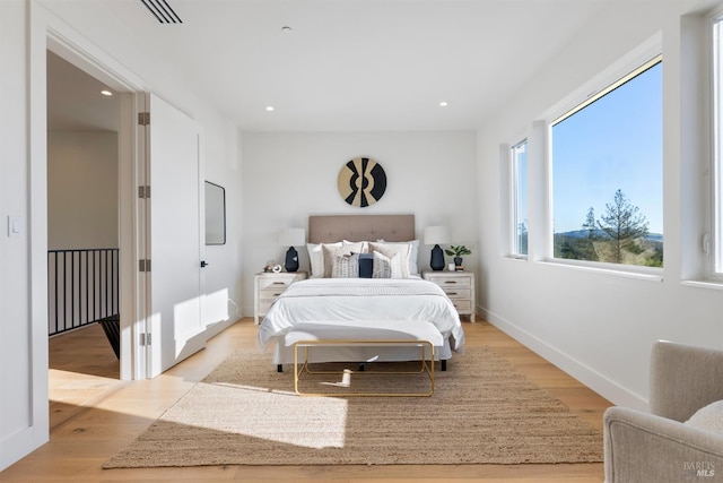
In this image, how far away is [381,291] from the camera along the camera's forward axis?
353 centimetres

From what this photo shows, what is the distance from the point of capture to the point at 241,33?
2.99 meters

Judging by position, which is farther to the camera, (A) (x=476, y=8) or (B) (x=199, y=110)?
(B) (x=199, y=110)

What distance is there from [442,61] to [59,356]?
4.55 meters

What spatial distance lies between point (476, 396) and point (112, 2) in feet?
11.8

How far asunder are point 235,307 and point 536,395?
3938 millimetres

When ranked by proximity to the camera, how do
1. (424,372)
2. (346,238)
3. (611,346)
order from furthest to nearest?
(346,238)
(424,372)
(611,346)

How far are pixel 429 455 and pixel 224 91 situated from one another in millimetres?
3872

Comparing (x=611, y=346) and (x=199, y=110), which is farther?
(x=199, y=110)

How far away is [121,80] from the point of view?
289 centimetres

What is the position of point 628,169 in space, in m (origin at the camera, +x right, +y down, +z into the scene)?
(1.82, -0.49, 2.68)

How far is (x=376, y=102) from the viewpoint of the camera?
14.7 ft

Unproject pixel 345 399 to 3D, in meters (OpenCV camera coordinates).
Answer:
(-0.11, 1.06, 2.64)

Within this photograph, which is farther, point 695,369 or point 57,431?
point 57,431

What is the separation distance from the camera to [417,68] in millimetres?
3623

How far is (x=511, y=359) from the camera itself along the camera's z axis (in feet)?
11.7

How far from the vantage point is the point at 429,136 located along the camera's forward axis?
5.68m

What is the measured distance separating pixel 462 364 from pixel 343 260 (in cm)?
192

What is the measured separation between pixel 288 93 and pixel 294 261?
7.22ft

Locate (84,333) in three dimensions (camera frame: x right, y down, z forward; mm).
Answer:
(-3489, 1151, 4934)

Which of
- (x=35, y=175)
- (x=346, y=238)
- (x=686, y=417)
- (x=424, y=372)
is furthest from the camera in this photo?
(x=346, y=238)

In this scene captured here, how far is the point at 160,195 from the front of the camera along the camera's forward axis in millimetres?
3227

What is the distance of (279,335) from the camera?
3154 mm
